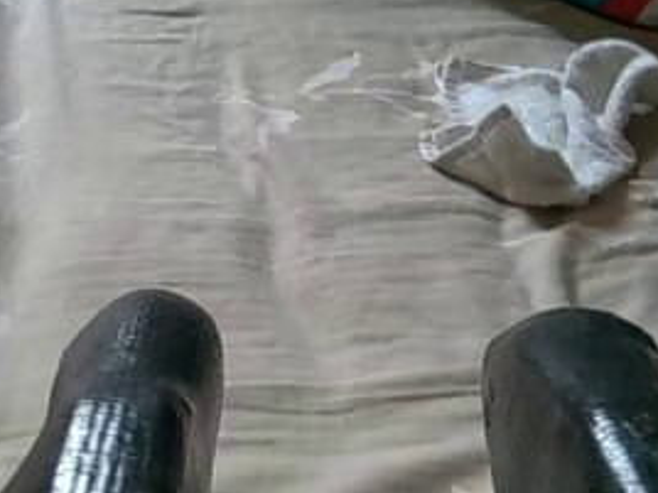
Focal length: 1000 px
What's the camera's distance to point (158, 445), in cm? 7.0 centimetres
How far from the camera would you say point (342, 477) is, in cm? 42.9 centimetres
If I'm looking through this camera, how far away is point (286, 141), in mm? 658 millimetres
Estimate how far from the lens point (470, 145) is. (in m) 0.640 metres
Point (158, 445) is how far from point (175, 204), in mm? 528 millimetres
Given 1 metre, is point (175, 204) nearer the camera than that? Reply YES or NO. YES
